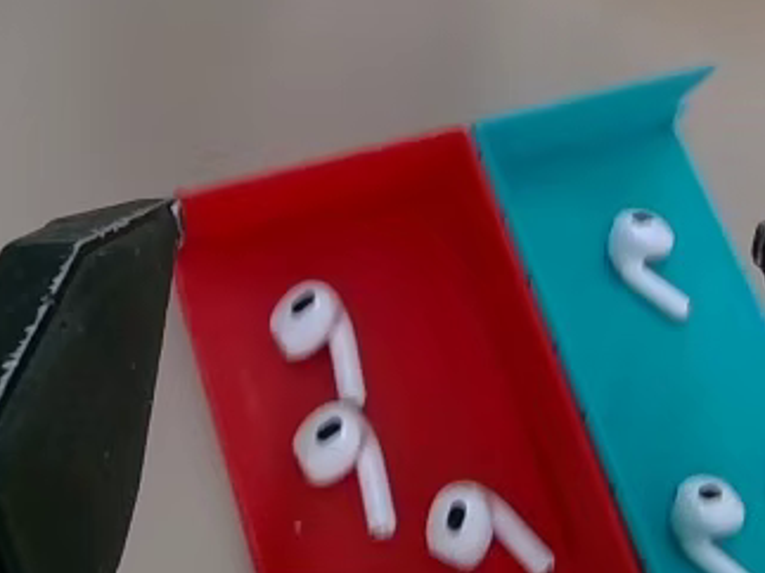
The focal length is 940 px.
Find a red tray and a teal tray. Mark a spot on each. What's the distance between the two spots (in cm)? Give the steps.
Red tray: pixel (396, 226), depth ≈ 23.6 cm
Teal tray: pixel (600, 166), depth ≈ 25.7 cm
Difference in the image plane ≈ 5.8 cm
Depth difference = 25.7 − 23.6 = 2.1 cm
Total distance = √(difference in the image plane² + depth difference²) = √(5.8² + 2.1²) = 6.2 cm
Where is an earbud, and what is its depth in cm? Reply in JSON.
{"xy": [706, 510], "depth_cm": 21.7}
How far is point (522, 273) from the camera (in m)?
0.215
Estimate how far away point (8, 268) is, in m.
0.072
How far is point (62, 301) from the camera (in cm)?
6.8
